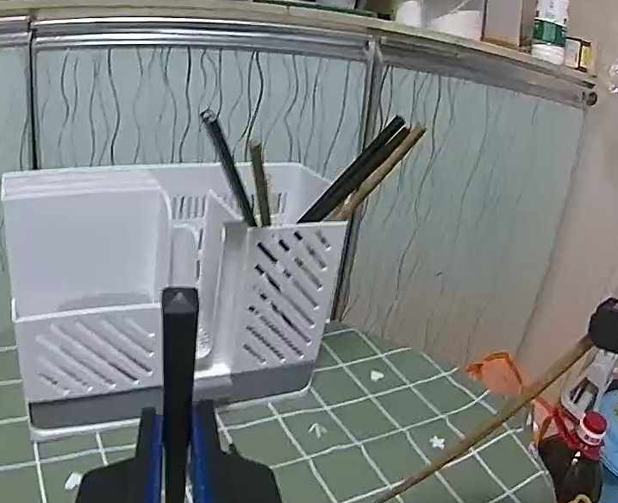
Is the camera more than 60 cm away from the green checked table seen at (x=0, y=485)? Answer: no
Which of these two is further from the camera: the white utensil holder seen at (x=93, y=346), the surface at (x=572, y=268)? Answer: My answer is the surface at (x=572, y=268).
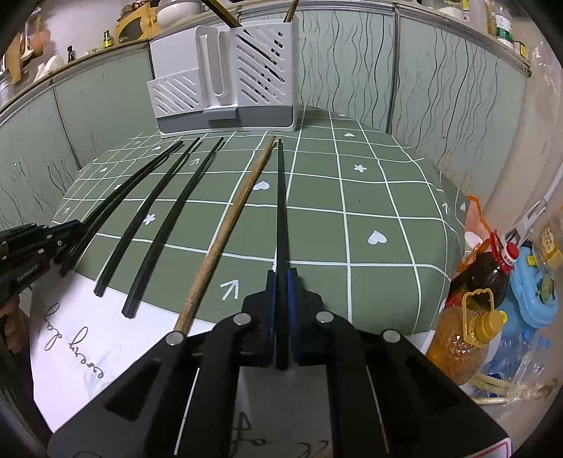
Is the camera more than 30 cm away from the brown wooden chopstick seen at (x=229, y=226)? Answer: no
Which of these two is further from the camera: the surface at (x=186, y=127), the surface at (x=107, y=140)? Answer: My answer is the surface at (x=107, y=140).
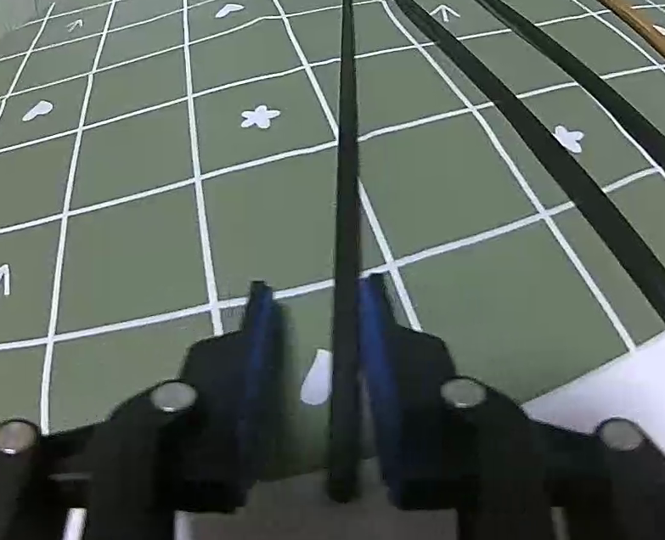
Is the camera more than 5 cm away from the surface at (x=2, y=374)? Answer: yes
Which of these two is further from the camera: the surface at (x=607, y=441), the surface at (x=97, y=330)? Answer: My answer is the surface at (x=97, y=330).
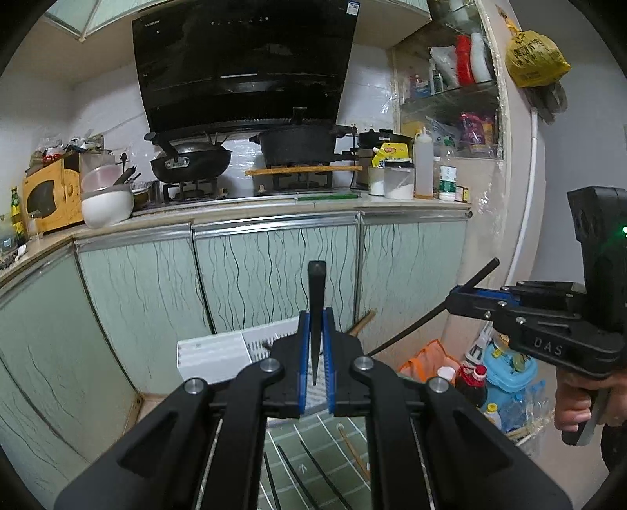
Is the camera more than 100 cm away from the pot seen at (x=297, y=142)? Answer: no
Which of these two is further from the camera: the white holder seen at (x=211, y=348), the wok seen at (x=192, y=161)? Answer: My answer is the wok.
